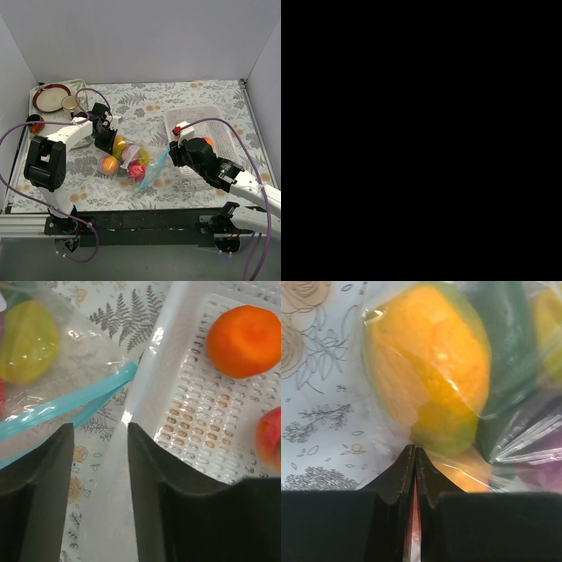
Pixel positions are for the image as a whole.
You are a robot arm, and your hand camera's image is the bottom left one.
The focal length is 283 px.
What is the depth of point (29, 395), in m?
0.319
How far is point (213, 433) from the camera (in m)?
0.310
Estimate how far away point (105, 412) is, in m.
0.315
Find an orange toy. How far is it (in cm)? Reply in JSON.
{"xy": [246, 340], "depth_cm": 26.7}
